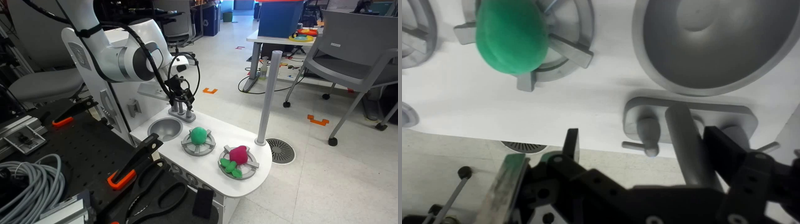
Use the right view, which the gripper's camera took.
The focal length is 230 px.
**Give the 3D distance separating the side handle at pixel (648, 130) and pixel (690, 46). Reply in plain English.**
It comes to 9.9cm.

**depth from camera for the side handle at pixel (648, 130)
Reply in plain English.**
24.8cm.

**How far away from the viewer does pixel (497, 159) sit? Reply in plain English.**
Close to 108.5cm.

